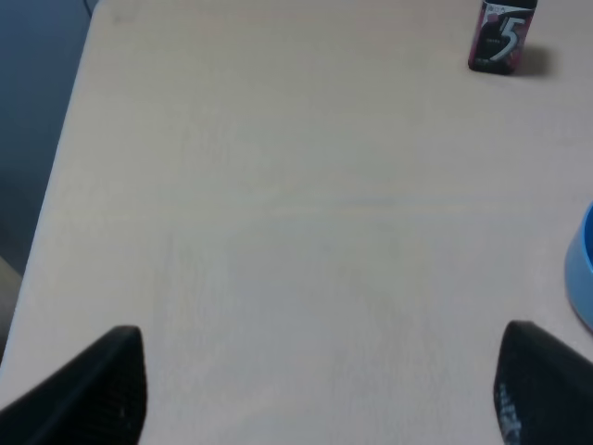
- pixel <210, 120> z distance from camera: 0.50 meters
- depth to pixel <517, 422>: 0.10 meters
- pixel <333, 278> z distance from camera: 0.39 meters
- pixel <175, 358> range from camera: 0.36 meters
